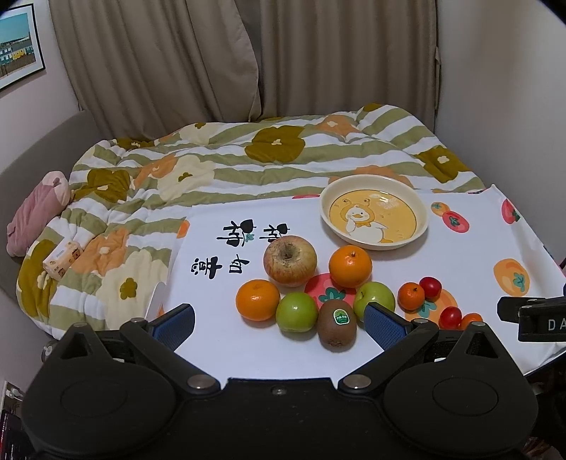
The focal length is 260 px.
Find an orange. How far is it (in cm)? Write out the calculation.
Pixel: (258, 297)
Edge pixels: (249, 320), (264, 280)
Span in the image = sqrt((264 - 249)^2 + (320 - 280)^2) = 43 px
Actual span: about 5.5 cm
Depth = focal length * actual span / span in the image = 260 * 5.5 / 43 = 33.3 cm
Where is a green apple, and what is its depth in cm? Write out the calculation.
Pixel: (297, 312)
Edge pixels: (276, 312), (318, 312)
Span in the image = 318 - 276 = 42 px
Actual span: about 5.1 cm
Depth = focal length * actual span / span in the image = 260 * 5.1 / 42 = 31.6 cm
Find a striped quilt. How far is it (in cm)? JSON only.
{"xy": [136, 190], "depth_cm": 98.6}
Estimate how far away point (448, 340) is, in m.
0.082
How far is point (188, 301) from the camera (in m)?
0.380
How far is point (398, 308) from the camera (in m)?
0.330
